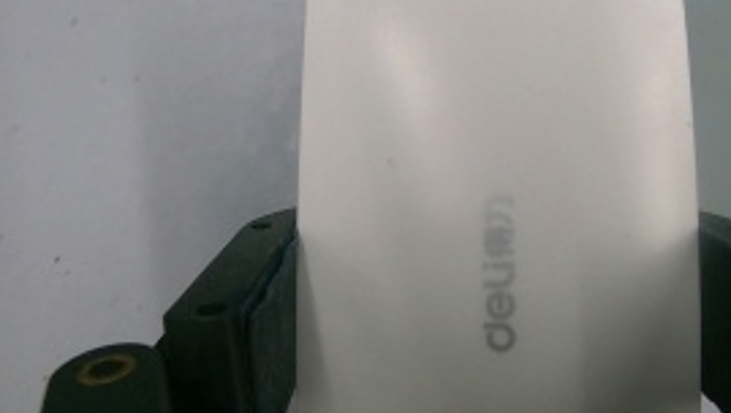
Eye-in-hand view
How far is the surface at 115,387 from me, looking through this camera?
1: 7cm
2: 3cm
1: 7cm

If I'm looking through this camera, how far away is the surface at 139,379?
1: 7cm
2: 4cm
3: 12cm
1: 7cm

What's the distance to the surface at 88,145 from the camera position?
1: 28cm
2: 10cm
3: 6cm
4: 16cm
4: 16cm

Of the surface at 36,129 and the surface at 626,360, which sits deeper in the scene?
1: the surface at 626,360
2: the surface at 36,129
2: the surface at 36,129

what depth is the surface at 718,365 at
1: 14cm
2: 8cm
2: 8cm

